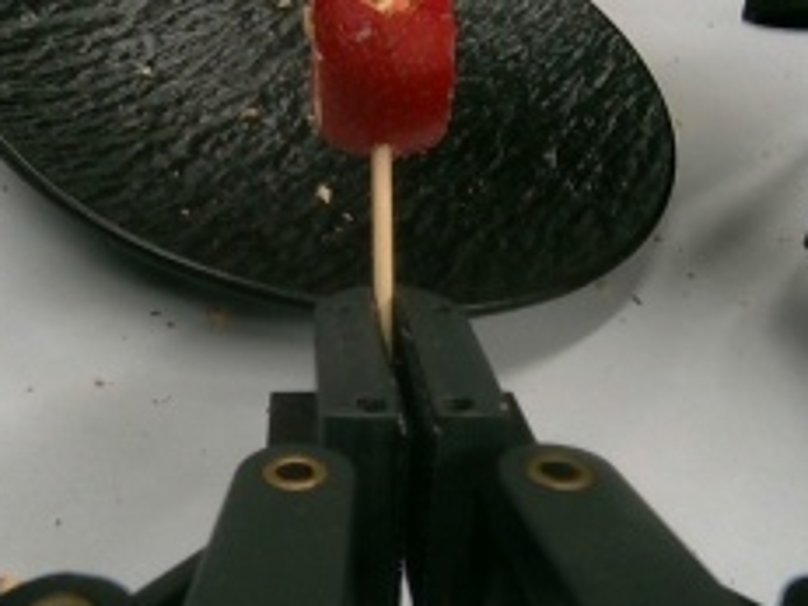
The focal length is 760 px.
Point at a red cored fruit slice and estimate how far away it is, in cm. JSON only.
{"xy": [379, 19], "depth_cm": 9.3}
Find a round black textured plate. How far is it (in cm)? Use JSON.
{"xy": [127, 50], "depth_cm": 21.5}
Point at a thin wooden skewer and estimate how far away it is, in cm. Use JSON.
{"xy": [383, 288], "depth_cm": 10.7}
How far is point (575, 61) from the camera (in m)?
0.248
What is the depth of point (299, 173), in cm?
19.7
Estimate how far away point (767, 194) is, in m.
0.253
